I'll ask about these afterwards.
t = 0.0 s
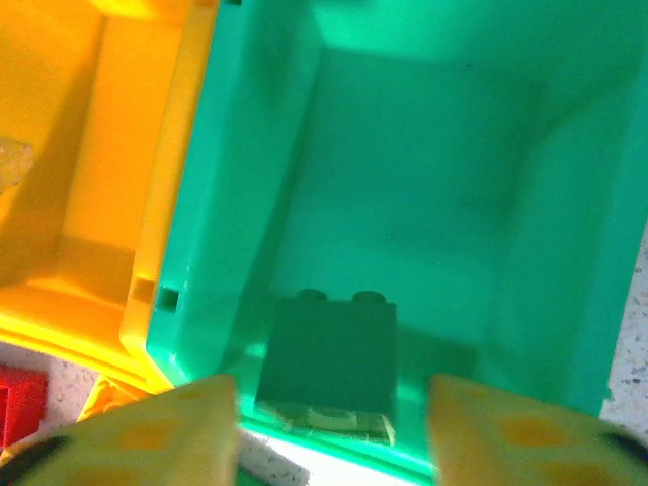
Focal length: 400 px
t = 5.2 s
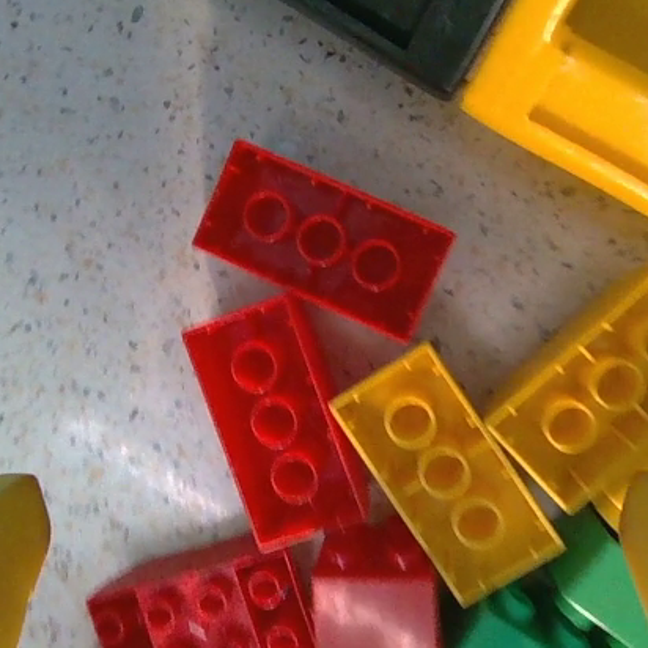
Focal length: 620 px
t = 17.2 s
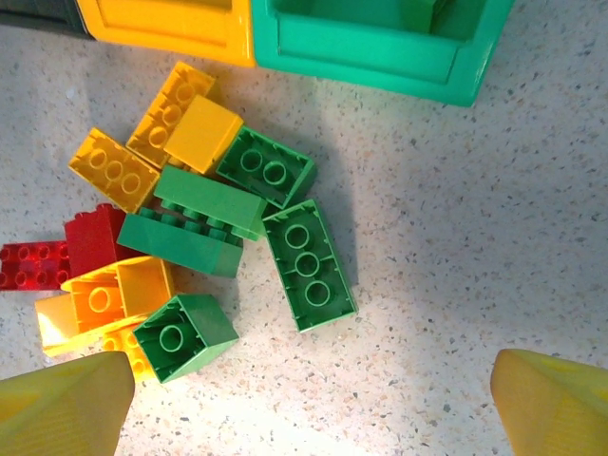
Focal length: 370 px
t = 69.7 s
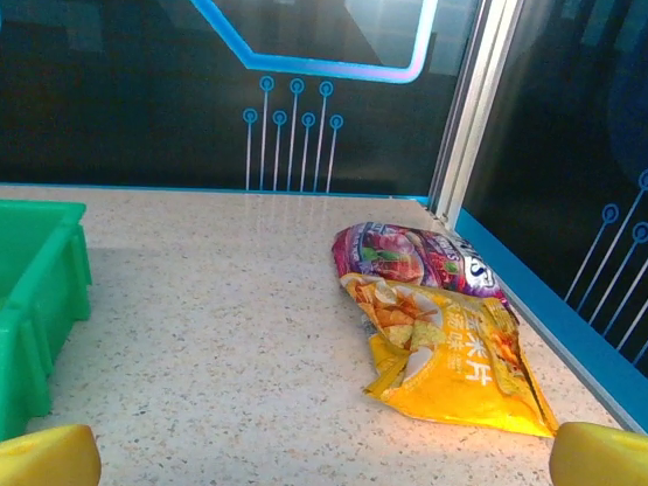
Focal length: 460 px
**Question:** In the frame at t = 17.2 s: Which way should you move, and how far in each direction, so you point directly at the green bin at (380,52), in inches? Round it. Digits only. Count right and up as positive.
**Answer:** +1, +3

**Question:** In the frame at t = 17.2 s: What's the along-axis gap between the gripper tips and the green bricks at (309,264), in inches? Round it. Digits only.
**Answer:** 4

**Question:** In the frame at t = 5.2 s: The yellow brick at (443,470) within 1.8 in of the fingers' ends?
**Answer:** No

